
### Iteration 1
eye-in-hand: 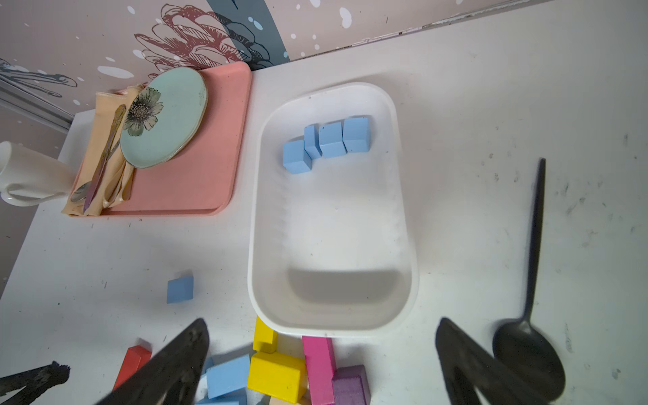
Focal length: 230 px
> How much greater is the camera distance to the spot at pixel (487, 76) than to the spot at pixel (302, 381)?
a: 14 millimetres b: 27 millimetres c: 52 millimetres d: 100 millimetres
c
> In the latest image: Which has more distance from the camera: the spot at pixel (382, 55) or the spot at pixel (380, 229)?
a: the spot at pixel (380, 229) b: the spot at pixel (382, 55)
b
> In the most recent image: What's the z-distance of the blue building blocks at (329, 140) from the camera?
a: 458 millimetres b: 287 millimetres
b

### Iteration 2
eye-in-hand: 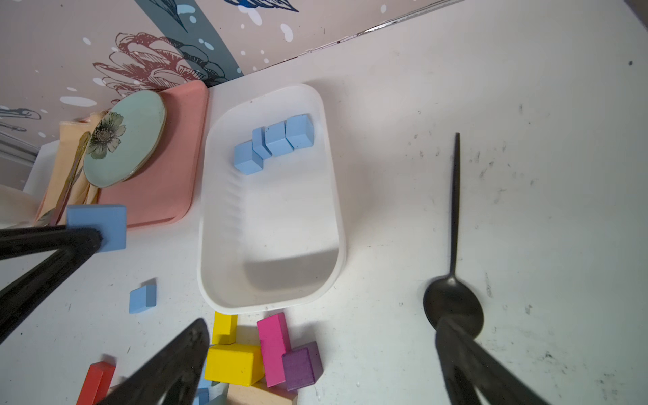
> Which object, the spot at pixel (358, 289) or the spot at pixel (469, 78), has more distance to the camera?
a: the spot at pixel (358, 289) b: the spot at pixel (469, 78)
b
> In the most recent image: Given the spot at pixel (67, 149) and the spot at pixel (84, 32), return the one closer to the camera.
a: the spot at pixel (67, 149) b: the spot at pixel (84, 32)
b
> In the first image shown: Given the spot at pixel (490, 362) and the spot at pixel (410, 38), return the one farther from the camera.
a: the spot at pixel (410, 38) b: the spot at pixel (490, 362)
a
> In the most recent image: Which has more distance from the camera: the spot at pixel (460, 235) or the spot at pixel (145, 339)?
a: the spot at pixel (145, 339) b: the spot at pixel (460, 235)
a
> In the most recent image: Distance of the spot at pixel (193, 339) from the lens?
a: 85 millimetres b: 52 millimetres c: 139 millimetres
a
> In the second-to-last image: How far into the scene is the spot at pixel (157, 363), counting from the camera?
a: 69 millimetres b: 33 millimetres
a
